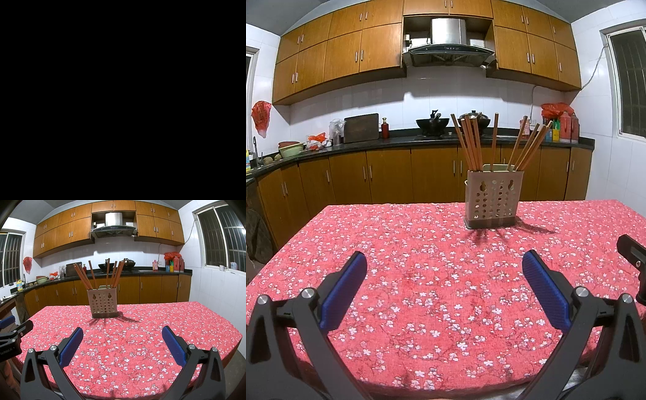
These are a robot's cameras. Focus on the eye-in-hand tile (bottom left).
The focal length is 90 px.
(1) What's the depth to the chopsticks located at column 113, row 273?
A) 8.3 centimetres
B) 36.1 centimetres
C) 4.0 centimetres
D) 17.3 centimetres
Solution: B
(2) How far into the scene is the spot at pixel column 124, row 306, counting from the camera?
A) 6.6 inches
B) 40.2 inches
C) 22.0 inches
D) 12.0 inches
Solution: C
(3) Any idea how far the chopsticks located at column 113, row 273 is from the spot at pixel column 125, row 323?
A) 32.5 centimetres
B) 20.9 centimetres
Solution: B
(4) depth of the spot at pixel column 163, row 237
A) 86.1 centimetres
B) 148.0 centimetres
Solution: B
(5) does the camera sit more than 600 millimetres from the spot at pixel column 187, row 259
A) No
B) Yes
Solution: B
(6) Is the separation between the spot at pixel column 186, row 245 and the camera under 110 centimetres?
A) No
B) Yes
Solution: A
